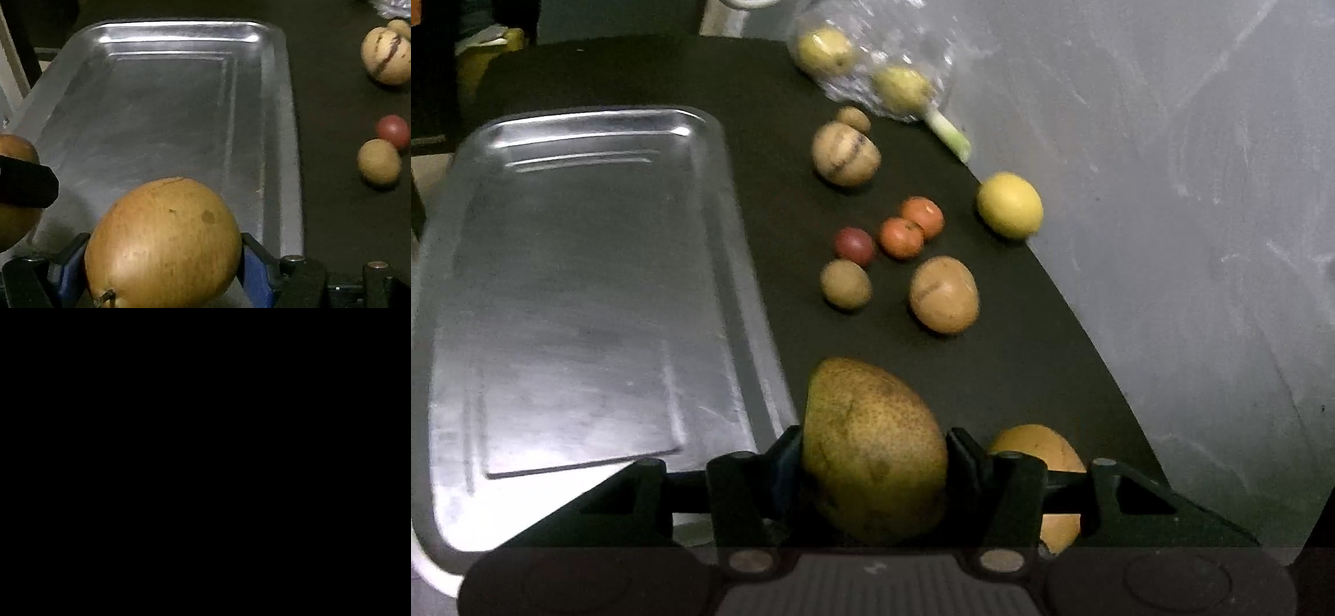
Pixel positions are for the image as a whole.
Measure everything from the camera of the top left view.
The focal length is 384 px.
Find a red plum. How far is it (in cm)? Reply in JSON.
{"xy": [394, 130], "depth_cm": 22.3}
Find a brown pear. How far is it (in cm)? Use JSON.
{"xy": [163, 250], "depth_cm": 10.8}
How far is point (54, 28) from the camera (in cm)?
167.8
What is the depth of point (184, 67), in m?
0.33
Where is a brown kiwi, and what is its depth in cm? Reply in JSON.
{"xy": [379, 161], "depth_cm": 20.3}
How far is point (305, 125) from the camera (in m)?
0.26
